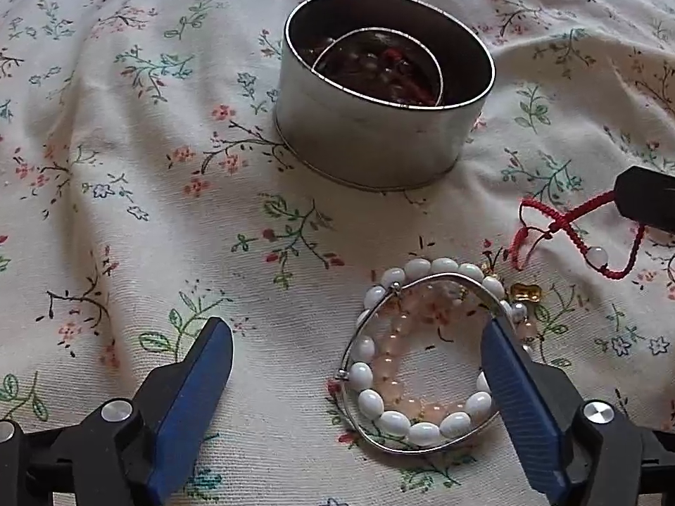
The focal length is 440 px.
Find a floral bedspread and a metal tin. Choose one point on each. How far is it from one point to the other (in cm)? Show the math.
Floral bedspread: pixel (41, 169), depth ≈ 19.2 cm
Metal tin: pixel (358, 141), depth ≈ 17.4 cm
Offset across the image ≈ 17.2 cm
Depth offset = 19.2 - 17.4 = 1.8 cm
Straight-line distance = √(offset across the image² + depth offset²) = √(17.2² + 1.8²) = 17.3 cm
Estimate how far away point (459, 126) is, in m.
0.177
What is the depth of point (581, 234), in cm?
18.5
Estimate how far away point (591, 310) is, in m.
0.154
